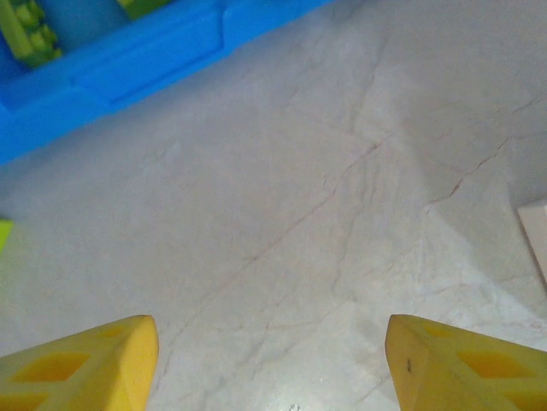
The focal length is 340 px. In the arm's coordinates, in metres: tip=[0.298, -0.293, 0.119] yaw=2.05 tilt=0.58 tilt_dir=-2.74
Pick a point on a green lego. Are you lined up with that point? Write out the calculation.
Green lego: pixel (31, 40)
Going straight down, the gripper lands at: (261, 291)
Offset right in the picture ≈ -0.115 m
Offset up in the picture ≈ 0.127 m
Picture right, in the arm's axes = (cos(yaw), sin(yaw)) = (cos(2.05), sin(2.05)) = (-0.461, 0.887)
Picture up, in the arm's axes = (-sin(yaw), cos(yaw)) = (-0.887, -0.461)
Move = offset right * picture right + offset up * picture up = -0.115 * (-0.461, 0.887) + 0.127 * (-0.887, -0.461) = (-0.060, -0.161) m
New position = tip + move = (0.298, -0.293) + (-0.060, -0.161) = (0.238, -0.454) m
Distance to move = sqrt((-0.060)^2 + (-0.161)^2) = 0.172 m
Lined up (within 0.02 m)? 0.172 >= 0.02, so no
